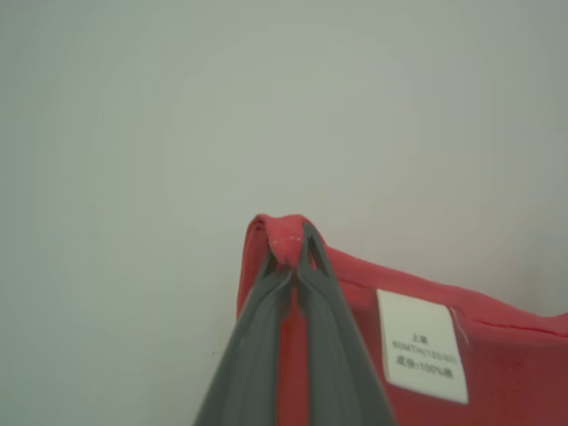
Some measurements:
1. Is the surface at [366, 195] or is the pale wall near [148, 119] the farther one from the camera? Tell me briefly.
The surface at [366, 195] is further away.
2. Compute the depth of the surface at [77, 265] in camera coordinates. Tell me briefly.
Roughly 21.5 centimetres.
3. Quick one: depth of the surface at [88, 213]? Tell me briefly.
Estimated at 21.5 centimetres.
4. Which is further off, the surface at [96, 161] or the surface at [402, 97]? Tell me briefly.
That would be the surface at [402, 97].
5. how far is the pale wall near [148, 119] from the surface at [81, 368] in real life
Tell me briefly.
My estimate is 20.6 centimetres.
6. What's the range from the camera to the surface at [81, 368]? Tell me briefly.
It's roughly 22.2 centimetres from the lens.
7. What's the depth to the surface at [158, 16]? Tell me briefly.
Depth: 22.3 centimetres.
